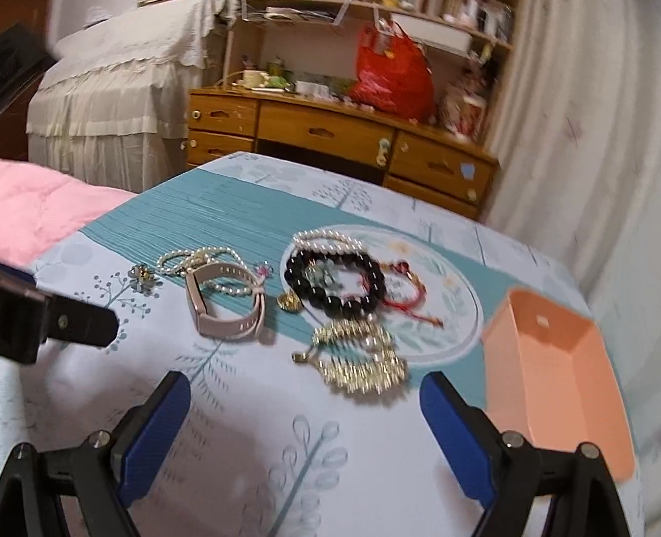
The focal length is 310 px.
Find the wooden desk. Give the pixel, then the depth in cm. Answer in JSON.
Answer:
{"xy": [335, 128], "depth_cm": 96.6}

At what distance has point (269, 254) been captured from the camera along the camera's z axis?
291mm

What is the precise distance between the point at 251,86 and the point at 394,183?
68.3 centimetres

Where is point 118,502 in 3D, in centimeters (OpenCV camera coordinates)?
(-4.5, 5.0, 4.1)

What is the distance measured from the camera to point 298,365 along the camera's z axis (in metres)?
0.195

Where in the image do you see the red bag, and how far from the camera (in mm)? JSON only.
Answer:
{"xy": [393, 72], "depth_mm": 912}

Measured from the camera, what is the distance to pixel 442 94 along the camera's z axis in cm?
118.0

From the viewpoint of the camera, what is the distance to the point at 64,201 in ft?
1.737

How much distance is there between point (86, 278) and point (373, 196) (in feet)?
1.302

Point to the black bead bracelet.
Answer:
[337, 286]

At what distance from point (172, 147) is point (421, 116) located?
104.0 centimetres

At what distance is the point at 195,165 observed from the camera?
46.17 inches

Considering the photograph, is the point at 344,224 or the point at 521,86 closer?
the point at 344,224

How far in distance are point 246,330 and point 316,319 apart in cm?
5.5

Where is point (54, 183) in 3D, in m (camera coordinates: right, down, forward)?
(-0.778, -0.264, 0.600)

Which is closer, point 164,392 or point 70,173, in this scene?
point 164,392

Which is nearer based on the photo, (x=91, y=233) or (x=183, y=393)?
(x=183, y=393)

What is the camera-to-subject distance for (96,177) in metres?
1.194

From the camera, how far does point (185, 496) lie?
110mm

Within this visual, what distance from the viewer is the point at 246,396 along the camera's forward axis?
16.7 cm

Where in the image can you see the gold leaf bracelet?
(357,357)
